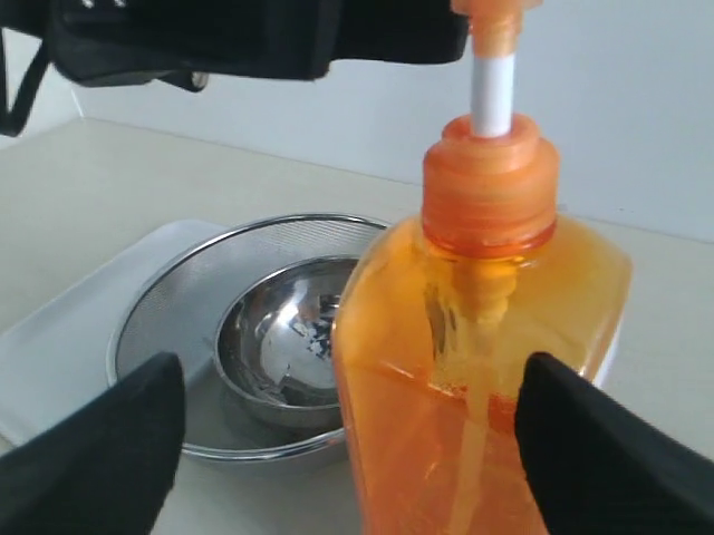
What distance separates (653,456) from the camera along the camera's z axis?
7.7cm

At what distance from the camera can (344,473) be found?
335 millimetres

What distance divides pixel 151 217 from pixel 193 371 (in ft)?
1.84

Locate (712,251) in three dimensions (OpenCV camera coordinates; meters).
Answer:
(0.301, 0.008, 0.470)

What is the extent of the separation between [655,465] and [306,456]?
22.0cm

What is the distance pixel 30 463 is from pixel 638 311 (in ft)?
1.42

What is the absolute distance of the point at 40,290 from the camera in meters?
0.54

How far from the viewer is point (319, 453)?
0.904 feet

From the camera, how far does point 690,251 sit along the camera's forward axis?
47.3 cm

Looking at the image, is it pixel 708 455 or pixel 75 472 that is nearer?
pixel 75 472

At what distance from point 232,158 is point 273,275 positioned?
0.39m

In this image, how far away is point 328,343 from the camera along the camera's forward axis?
377mm

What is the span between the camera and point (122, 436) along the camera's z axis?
8.4 centimetres

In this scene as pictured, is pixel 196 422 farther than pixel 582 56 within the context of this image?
No

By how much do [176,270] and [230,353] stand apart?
0.297ft

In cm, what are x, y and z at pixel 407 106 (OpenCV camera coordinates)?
(5.3, -13.9, 56.3)

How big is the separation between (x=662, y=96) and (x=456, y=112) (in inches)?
6.88

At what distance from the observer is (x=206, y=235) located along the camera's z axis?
1.874 ft

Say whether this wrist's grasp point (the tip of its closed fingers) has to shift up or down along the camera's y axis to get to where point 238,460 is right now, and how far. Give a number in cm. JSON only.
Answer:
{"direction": "down", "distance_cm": 7.4}

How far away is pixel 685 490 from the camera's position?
0.07 m

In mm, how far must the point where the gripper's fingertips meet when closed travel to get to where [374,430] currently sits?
62

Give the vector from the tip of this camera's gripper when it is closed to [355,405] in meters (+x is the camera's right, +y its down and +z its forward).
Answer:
(0.000, 0.019, 0.052)

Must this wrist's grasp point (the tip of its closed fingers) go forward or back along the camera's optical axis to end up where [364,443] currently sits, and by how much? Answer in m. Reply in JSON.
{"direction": "forward", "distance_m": 0.061}

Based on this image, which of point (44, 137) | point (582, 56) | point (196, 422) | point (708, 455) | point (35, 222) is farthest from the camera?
point (44, 137)

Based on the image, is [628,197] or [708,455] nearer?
[708,455]

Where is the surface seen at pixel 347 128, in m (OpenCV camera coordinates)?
(-0.010, -0.129, 0.625)

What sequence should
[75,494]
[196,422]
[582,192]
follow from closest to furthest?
1. [75,494]
2. [196,422]
3. [582,192]
